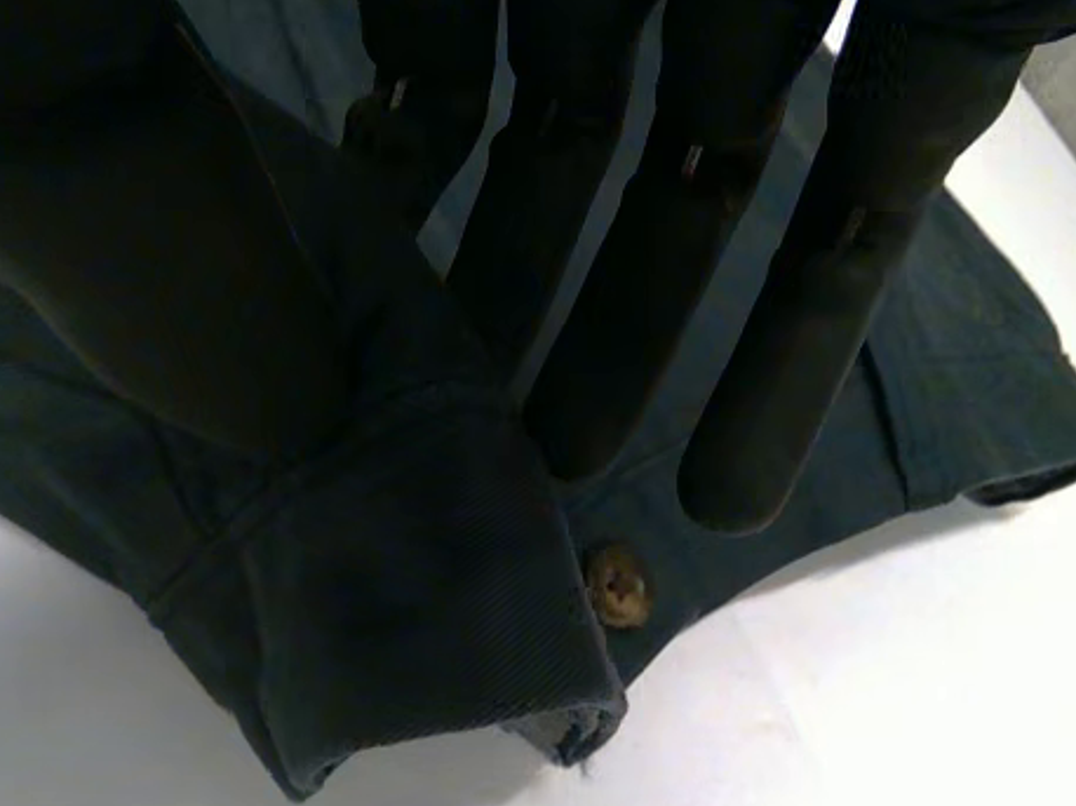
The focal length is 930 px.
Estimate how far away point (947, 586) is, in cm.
30.1
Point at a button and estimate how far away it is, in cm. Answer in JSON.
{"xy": [619, 586], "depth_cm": 22.2}
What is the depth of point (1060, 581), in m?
0.339
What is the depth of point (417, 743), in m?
0.182
